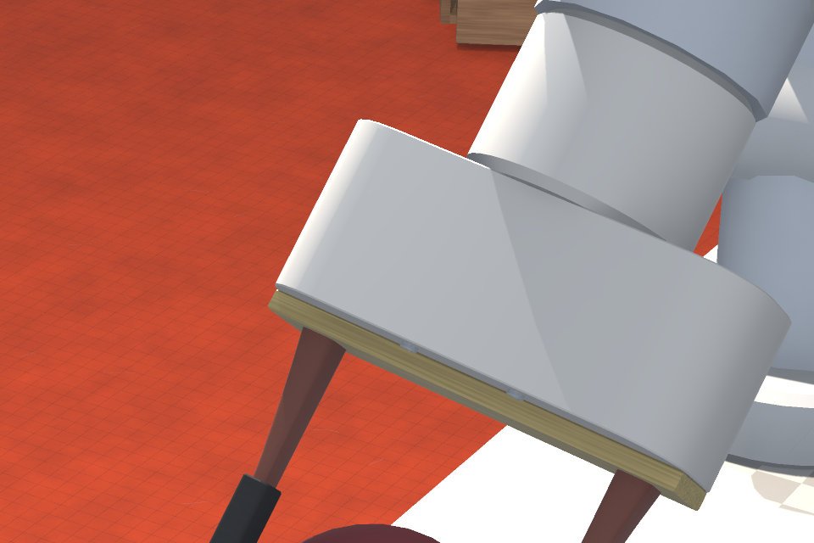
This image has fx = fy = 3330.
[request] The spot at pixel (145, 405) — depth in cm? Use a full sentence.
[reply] Relative to the camera, the spot at pixel (145, 405) sits at a depth of 284 cm.
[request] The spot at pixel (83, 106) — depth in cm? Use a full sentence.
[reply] Relative to the camera, the spot at pixel (83, 106) sits at a depth of 341 cm.
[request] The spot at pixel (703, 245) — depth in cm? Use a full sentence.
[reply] Relative to the camera, the spot at pixel (703, 245) sits at a depth of 317 cm.
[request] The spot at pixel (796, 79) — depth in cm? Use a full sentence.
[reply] Relative to the camera, the spot at pixel (796, 79) sits at a depth of 132 cm.
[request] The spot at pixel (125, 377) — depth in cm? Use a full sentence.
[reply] Relative to the camera, the spot at pixel (125, 377) sits at a depth of 288 cm.
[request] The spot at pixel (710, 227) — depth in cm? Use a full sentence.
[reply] Relative to the camera, the spot at pixel (710, 227) sits at a depth of 321 cm.
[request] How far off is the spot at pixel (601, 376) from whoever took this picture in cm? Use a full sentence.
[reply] From the viewpoint of this photo, the spot at pixel (601, 376) is 86 cm away.
